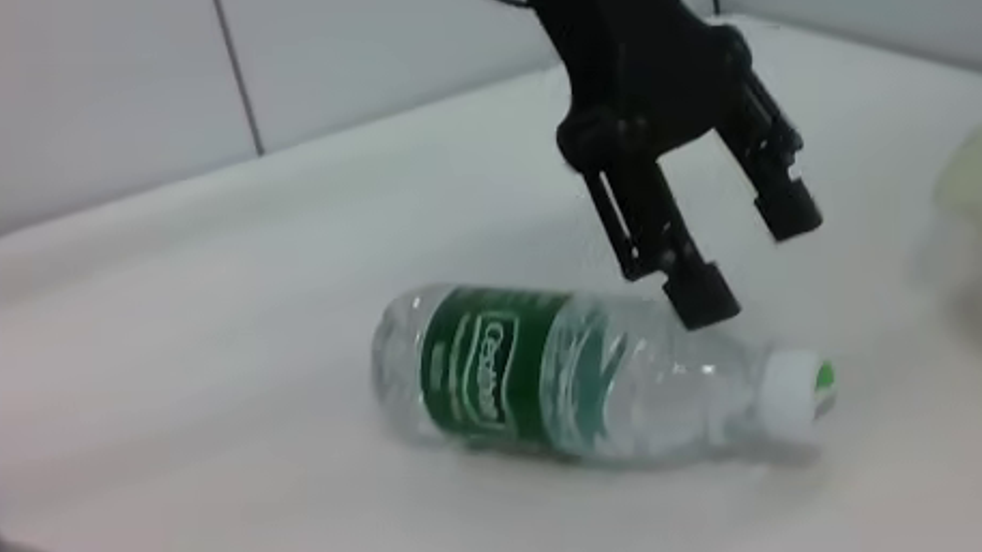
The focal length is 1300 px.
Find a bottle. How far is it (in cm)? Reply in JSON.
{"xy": [596, 379], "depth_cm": 46.8}
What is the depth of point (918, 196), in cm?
67.2
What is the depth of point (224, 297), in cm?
71.3
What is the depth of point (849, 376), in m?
0.518
